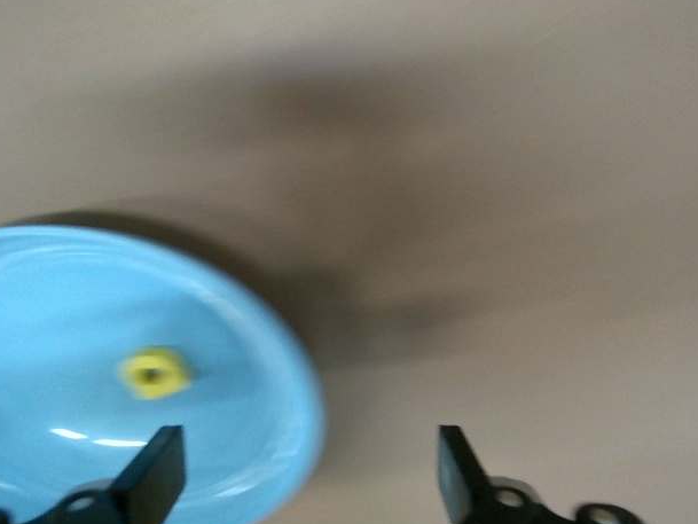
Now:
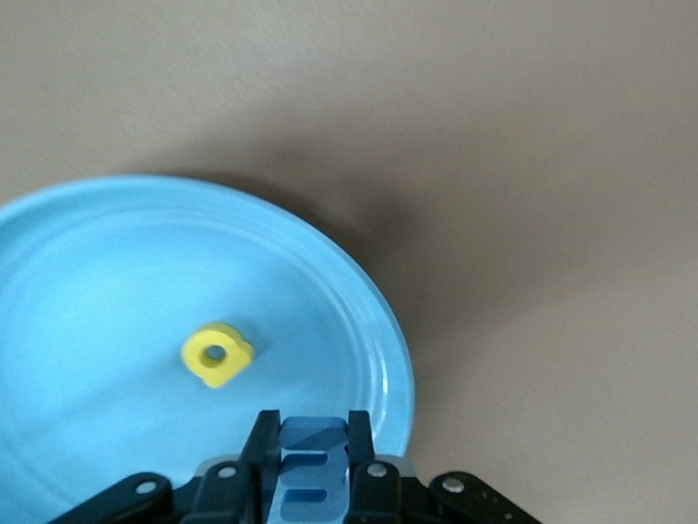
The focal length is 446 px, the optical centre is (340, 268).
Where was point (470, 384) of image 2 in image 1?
[359, 442]
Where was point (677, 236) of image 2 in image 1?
[560, 375]
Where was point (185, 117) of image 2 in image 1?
[168, 176]
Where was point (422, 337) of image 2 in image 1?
[329, 399]
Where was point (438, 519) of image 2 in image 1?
on the gripper
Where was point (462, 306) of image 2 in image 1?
[370, 384]
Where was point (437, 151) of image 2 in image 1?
[384, 263]
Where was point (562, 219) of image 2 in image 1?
[472, 340]
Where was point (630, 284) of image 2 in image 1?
[512, 401]
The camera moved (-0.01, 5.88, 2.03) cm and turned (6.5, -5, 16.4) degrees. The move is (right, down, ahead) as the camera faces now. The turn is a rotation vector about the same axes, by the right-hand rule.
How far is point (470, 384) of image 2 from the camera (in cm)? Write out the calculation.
Same point in image 1: (359, 442)
Lens distortion: small
With the camera's turn undone = (359, 442) rotated by (-6.5, 5, -16.4) degrees = (459, 486)
Disparity in y = 486 − 384 = 102 px
Pixels from centre = 486 − 268 = 218 px
Depth = (focal length × move down − pixels from centre × move ahead) ÷ disparity = (446 × 5.88 − 218 × 2.03) ÷ 102 = (2622.48 − 442.54) ÷ 102 = 2179.94 ÷ 102 = 21.4 cm
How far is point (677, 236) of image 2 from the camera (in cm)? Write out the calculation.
Same point in image 1: (560, 375)
Lens distortion: small
With the camera's turn undone = (560, 375) rotated by (-6.5, 5, -16.4) degrees = (648, 358)
Disparity in y = 358 − 236 = 122 px
Pixels from centre = 358 − 268 = 90 px
Depth = (focal length × move down − pixels from centre × move ahead) ÷ disparity = (446 × 5.88 − 90 × 2.03) ÷ 122 = (2622.48 − 182.7) ÷ 122 = 2439.78 ÷ 122 = 20.0 cm
